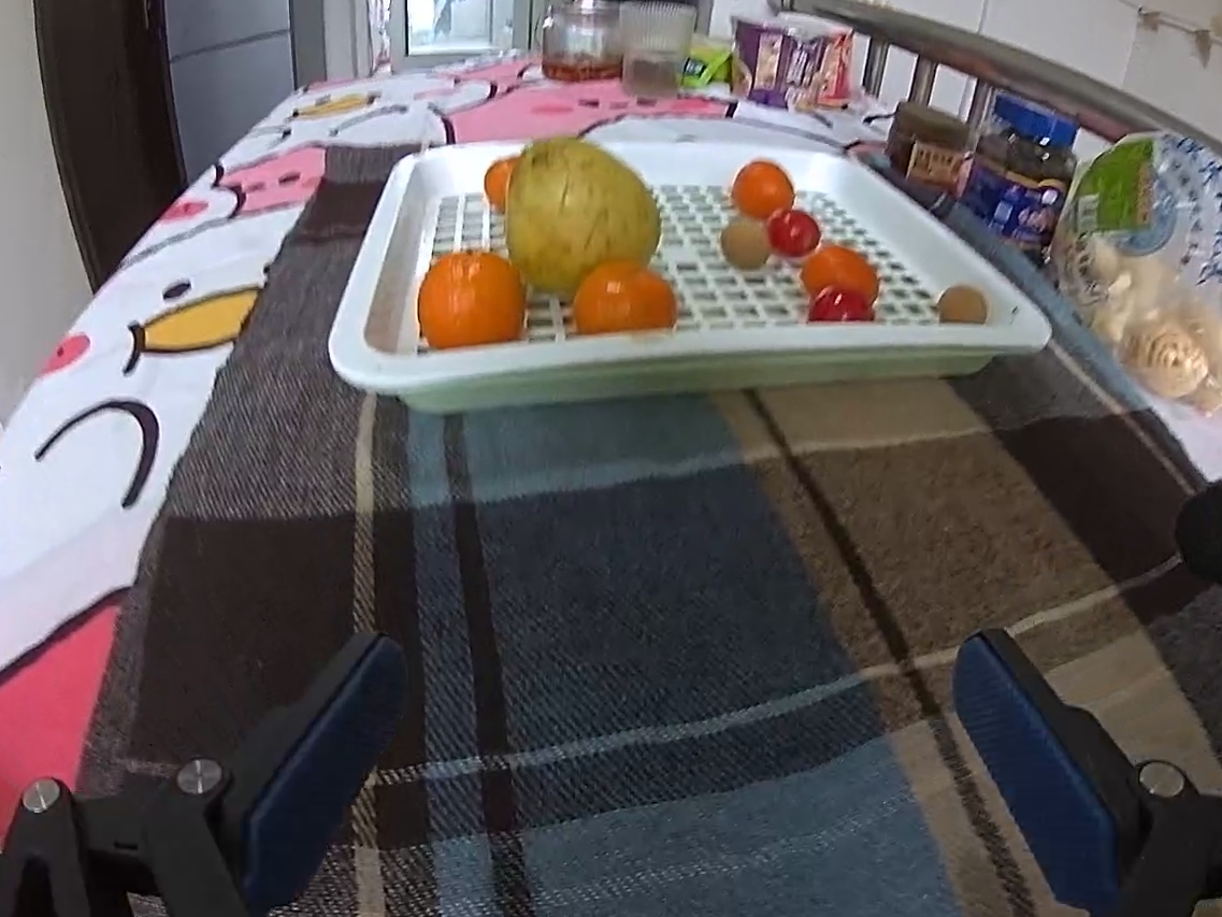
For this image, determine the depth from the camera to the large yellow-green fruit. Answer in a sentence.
The large yellow-green fruit has a depth from the camera of 25.2 centimeters.
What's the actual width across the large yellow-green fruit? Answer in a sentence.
The width of the large yellow-green fruit is 6.1 centimeters.
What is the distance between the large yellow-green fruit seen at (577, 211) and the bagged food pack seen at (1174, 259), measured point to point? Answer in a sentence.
A straight line from the large yellow-green fruit seen at (577, 211) to the bagged food pack seen at (1174, 259) would be 34.4 centimeters long.
